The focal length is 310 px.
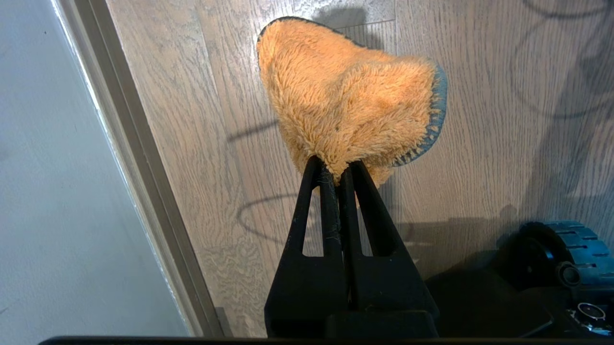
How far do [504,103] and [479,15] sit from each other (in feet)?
0.41

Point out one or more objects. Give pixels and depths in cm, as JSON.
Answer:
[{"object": "cloth", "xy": [346, 105], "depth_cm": 13.4}]

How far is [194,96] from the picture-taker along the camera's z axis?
1.473 feet

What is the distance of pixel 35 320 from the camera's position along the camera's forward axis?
293mm

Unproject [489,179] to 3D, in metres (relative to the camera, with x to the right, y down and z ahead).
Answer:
(0.285, 0.003, 0.488)

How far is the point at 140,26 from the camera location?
0.41m

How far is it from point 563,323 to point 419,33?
36.3 cm

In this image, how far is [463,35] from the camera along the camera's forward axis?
405 mm

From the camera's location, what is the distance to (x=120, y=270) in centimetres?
40.6

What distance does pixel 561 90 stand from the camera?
42.8 cm

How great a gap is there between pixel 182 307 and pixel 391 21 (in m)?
0.54

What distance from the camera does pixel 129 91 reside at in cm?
43.0

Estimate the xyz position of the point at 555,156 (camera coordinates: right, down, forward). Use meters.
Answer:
(0.375, -0.033, 0.468)

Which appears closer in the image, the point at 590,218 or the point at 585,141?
the point at 585,141

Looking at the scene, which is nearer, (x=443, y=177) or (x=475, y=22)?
(x=475, y=22)

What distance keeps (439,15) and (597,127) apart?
28.9 cm

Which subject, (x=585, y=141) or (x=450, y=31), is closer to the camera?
(x=450, y=31)

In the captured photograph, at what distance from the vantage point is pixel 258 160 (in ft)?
1.60
